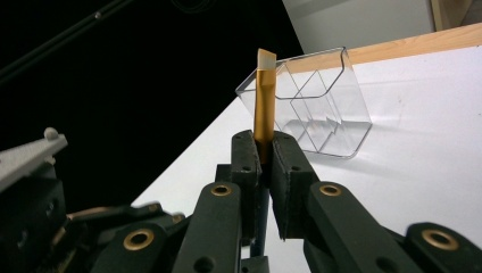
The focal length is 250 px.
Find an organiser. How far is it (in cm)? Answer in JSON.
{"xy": [322, 115], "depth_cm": 24.5}
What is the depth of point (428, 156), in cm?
21.9
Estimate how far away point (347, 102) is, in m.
0.247
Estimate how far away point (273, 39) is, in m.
1.462
